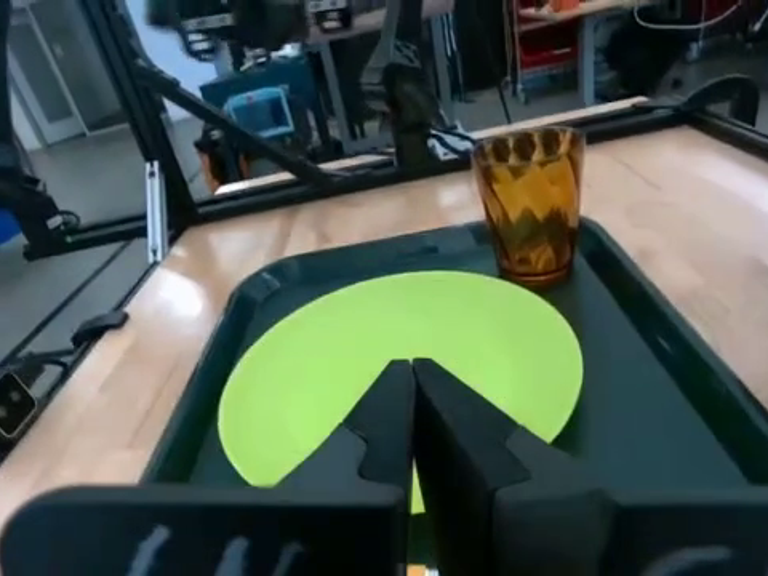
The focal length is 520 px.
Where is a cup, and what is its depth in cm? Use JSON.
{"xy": [535, 264], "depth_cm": 41.9}
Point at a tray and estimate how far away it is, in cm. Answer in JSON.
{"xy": [669, 429], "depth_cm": 28.1}
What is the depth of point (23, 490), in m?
0.358
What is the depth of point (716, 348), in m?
0.325
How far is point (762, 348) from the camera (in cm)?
31.6
